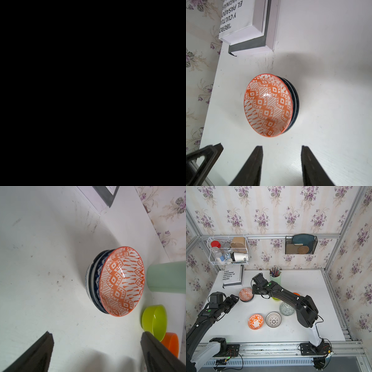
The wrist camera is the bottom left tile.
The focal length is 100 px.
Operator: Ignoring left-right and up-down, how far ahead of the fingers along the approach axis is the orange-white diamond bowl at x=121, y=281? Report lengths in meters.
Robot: Roughly 0.146 m ahead of the tips.
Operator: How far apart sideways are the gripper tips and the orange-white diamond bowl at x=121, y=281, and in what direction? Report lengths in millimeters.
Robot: Just about 54 mm right.
